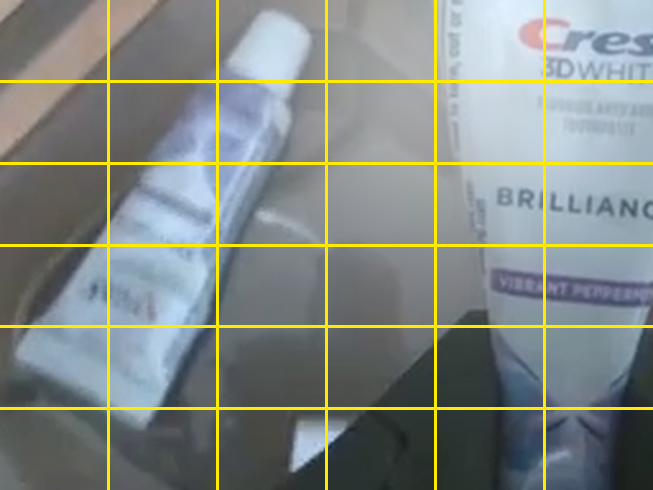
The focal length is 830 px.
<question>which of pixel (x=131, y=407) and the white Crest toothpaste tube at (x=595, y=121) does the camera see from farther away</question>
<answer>pixel (x=131, y=407)</answer>
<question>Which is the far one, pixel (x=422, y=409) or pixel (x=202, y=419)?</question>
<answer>pixel (x=202, y=419)</answer>
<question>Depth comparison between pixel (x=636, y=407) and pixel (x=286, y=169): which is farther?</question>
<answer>pixel (x=286, y=169)</answer>
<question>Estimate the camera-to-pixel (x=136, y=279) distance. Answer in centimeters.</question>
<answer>roughly 20.1 cm</answer>
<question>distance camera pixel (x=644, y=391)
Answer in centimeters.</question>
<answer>roughly 7.5 cm</answer>
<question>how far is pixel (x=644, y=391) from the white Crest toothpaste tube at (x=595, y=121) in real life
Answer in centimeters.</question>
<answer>roughly 2.6 cm</answer>
